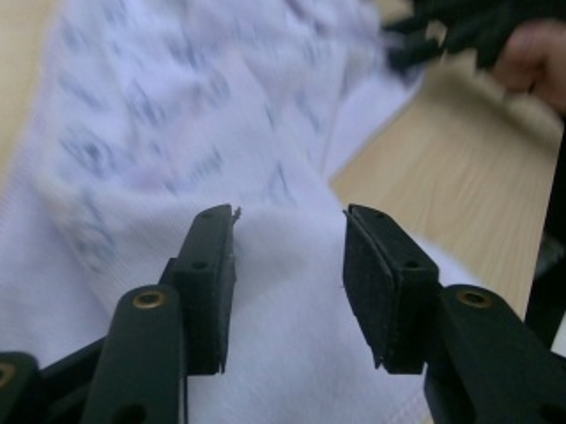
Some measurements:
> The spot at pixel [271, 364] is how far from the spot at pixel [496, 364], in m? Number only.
0.104
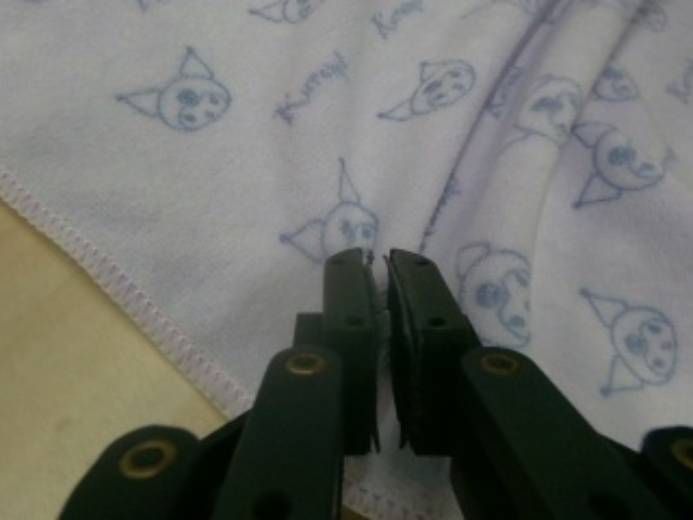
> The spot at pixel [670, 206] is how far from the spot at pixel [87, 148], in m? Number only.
0.172
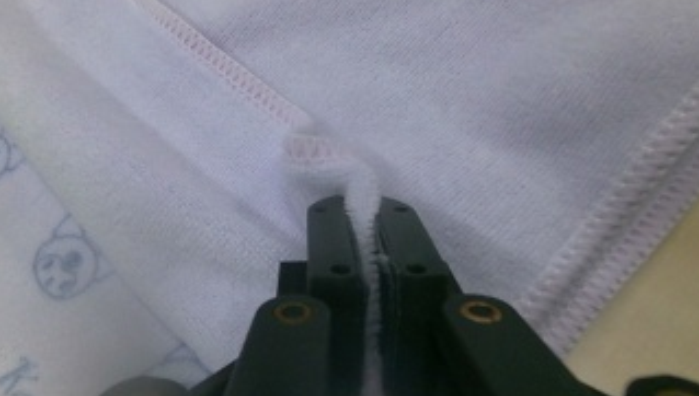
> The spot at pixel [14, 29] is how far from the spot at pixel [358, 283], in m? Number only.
0.163
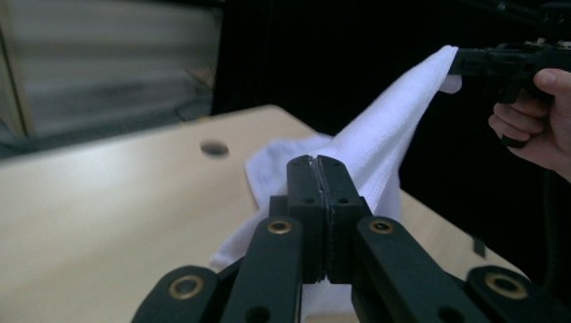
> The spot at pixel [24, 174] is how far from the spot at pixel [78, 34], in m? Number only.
1.141
